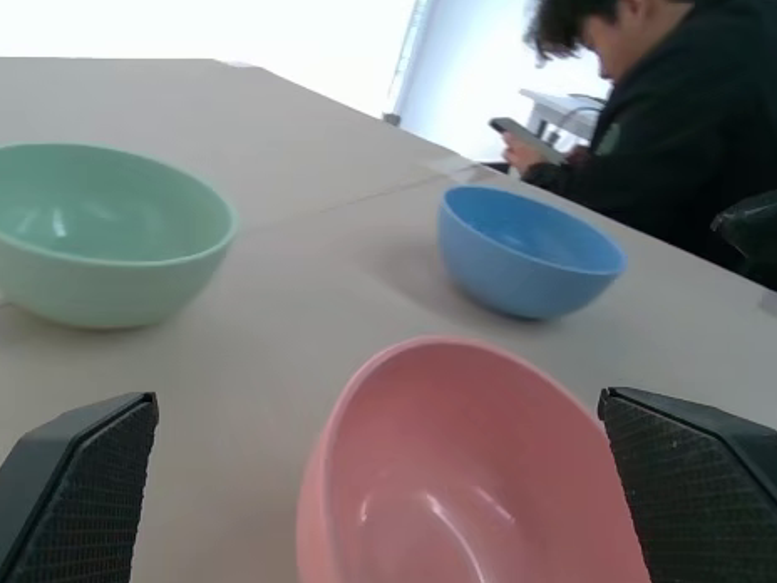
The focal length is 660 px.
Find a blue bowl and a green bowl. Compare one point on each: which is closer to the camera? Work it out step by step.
Blue bowl: at (530, 260), depth ≈ 40.2 cm
Green bowl: at (102, 238), depth ≈ 35.9 cm
Depths: 35.9 < 40.2
Closer: green bowl
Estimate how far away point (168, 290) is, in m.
0.288
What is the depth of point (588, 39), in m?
1.006
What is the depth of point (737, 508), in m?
0.070
